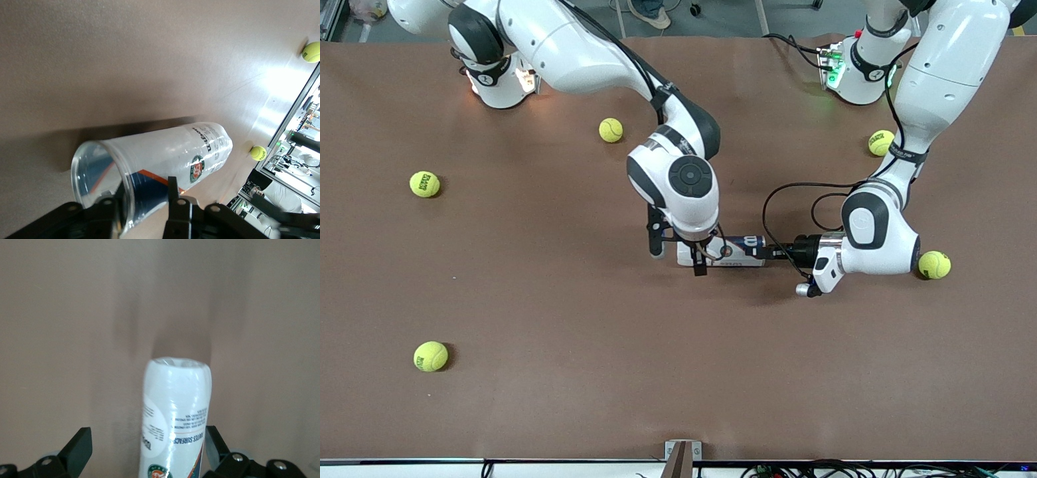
The distance from the camera to the can near (170, 149) is 0.17 m.
Measured from the camera, the spot at pixel (197, 164) is 0.20 m away.
From the viewpoint of this photo, the spot at pixel (87, 220) is 0.11 m away.
The range offset of the spot at pixel (127, 126) beyond the spot at pixel (49, 8) is 0.09 m.
Of the spot at pixel (204, 132) and the spot at pixel (248, 84), the camera is farther from the spot at pixel (248, 84).
The 3D distance between the spot at pixel (204, 132) and the spot at pixel (197, 164) comes to 0.05 m.
Looking through the camera, the spot at pixel (202, 156) is about 0.20 m away.
